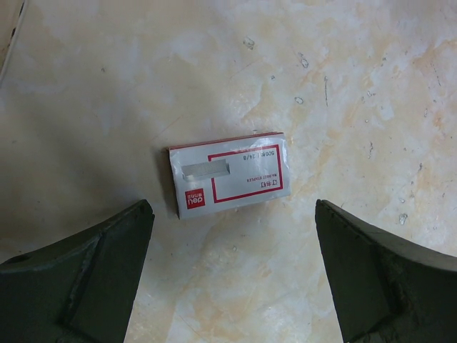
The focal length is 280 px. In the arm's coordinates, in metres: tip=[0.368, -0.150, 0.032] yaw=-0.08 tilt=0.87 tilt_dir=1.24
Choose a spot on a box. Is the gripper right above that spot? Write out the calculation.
Box: pixel (224, 174)
Spot straight below the gripper: (230, 205)
Offset right in the picture: about -0.003 m
Offset up in the picture: about 0.018 m
Picture right, in the arm's axes = (cos(yaw), sin(yaw)) = (cos(-0.08), sin(-0.08)) = (0.997, -0.080)
Picture up, in the arm's axes = (-sin(yaw), cos(yaw)) = (0.080, 0.997)
Move = offset right * picture right + offset up * picture up = -0.003 * (0.997, -0.080) + 0.018 * (0.080, 0.997) = (-0.002, 0.018) m
Target = tip + move = (0.368, -0.150) + (-0.002, 0.018) = (0.366, -0.132) m
Distance to move = sqrt((-0.002)^2 + 0.018^2) = 0.018 m
Lined up (within 0.02 m)? 0.018 < 0.02, so yes
